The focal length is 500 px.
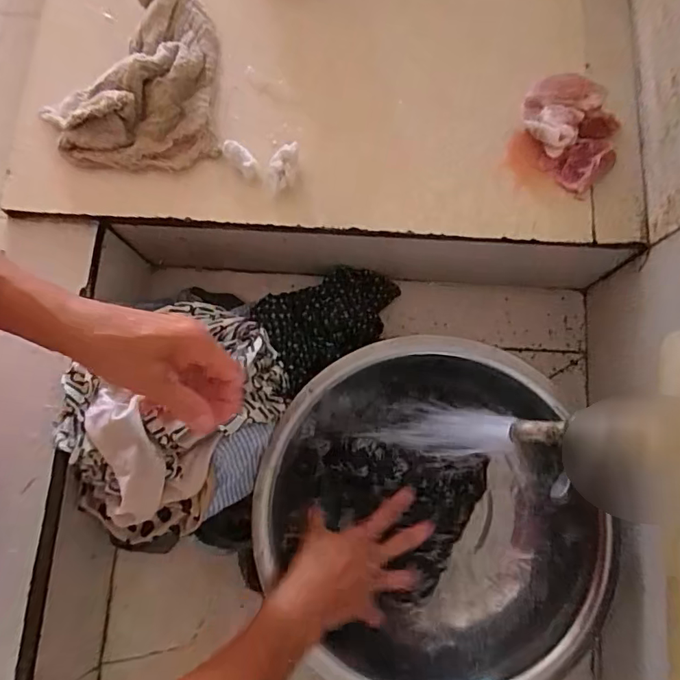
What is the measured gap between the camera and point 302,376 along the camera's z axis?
0.516m

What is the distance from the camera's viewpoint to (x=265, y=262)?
59.3 centimetres

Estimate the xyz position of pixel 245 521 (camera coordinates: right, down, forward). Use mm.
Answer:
(-98, 188, 518)

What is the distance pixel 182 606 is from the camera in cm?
54.7

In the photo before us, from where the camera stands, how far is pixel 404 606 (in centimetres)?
52.8

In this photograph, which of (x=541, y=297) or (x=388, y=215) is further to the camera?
(x=541, y=297)

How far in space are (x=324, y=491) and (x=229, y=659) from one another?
0.189 metres

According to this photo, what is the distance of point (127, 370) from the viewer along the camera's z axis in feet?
1.135

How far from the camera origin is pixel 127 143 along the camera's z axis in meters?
0.499

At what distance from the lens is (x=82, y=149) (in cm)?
49.9

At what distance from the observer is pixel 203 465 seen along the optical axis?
46.0cm

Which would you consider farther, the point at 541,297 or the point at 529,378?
the point at 541,297

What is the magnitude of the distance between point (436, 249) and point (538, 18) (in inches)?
14.18

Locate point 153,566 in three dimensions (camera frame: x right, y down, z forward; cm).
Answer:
(-20.4, 24.9, 55.0)

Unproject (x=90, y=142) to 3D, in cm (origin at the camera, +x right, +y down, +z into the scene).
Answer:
(-24.9, -19.7, 49.7)

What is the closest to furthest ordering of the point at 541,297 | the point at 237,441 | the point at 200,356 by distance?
the point at 200,356 < the point at 237,441 < the point at 541,297

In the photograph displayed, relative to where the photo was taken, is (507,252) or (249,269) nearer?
(507,252)

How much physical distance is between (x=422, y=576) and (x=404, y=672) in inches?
3.51

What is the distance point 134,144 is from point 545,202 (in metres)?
0.415

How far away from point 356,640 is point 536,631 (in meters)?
0.184

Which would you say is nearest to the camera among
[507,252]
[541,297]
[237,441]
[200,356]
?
[200,356]

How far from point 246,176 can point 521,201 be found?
27.6 cm

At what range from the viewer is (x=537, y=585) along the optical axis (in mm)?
523
